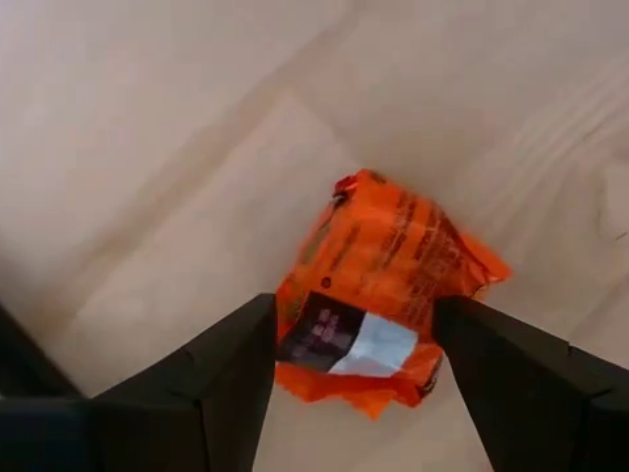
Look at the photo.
### Camera-to-orange candy range in centimeters?
9.8 cm.

### lateral delta fingertips to the orange candy
[centimeters]
Right 0.5 cm.

